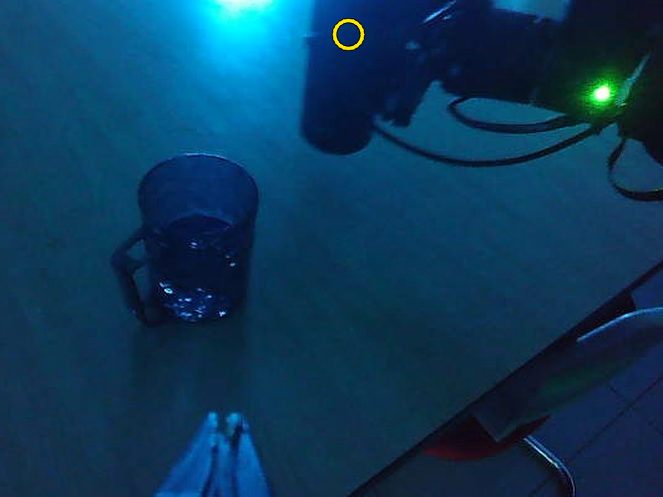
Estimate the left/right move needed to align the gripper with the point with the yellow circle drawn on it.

52 mm to the right

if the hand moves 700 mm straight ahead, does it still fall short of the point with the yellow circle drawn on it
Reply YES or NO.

NO

